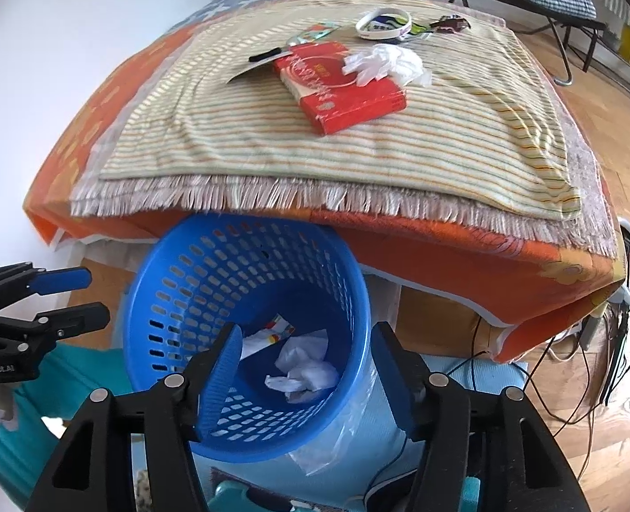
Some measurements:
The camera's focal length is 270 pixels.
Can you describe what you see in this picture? A blue perforated basket with a few crumpled white items inside stands below a cloth-covered surface holding a red box, a white roll and other small things, with black gripper fingers in the foreground.
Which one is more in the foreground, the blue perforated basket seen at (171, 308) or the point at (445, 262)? point at (445, 262)
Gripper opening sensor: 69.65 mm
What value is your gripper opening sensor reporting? It reads 69.65 mm.
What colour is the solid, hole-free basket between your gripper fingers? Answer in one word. Perforated
